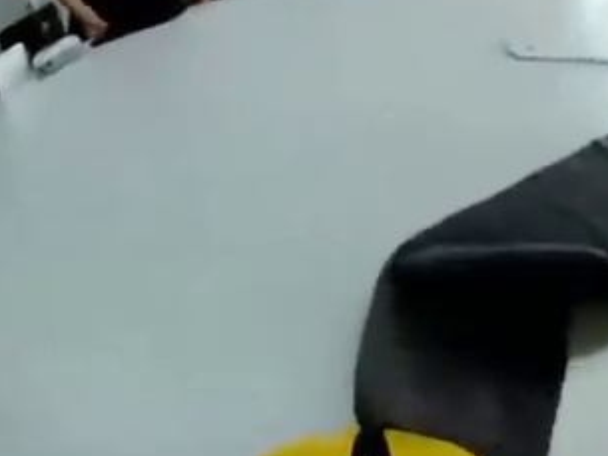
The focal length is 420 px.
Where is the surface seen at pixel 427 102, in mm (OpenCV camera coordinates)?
(107, -113, 354)

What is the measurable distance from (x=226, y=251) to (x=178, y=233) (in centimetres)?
4.8

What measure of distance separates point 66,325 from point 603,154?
391 mm

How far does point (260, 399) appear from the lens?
0.193 metres

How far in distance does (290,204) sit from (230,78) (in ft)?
0.862

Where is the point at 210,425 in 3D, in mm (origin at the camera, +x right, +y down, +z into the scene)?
(-48, 94, 187)

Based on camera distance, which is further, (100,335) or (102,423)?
(100,335)

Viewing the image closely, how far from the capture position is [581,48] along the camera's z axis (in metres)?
0.422

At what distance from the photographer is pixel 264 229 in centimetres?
28.0

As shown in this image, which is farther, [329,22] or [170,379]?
[329,22]

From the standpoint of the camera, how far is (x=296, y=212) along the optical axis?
0.284 meters

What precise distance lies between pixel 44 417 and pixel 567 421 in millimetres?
279

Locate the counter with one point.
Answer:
(110,220)

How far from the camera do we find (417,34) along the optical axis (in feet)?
1.614

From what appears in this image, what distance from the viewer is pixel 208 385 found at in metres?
0.205

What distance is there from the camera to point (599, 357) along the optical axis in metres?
0.148

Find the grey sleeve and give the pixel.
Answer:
[507,321]

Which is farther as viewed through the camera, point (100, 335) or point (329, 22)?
point (329, 22)

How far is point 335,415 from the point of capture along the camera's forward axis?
17.8 centimetres
